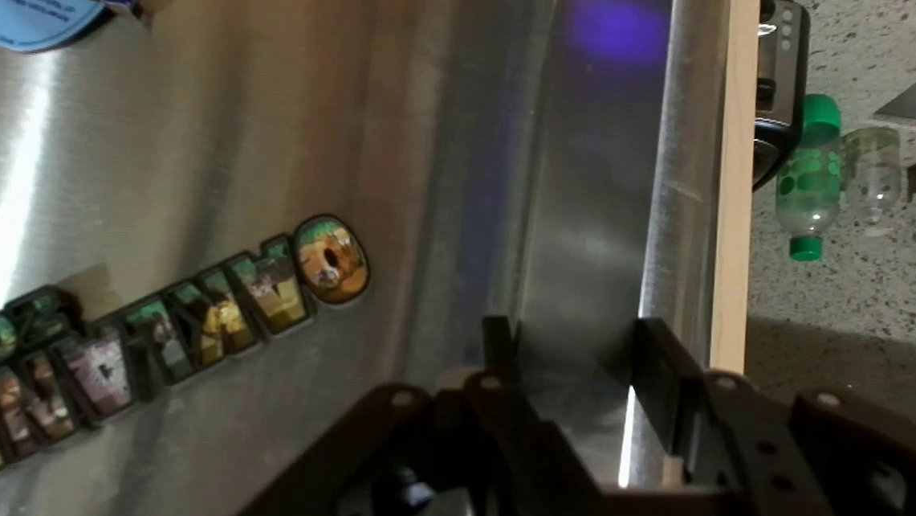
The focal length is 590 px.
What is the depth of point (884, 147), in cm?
103.1
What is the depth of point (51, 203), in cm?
21.2
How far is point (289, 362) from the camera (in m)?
0.205
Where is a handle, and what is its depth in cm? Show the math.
Location: (596, 180)
Opposite edges: (524, 229), (646, 242)
Size in pixels = √((646 − 524)² + (242 − 229)²) = 123 px
Actual size ≈ 3.7 cm
Distance from the camera = focal length × actual size / size in pixels = 590 × 3.7 / 123 = 17.7 cm
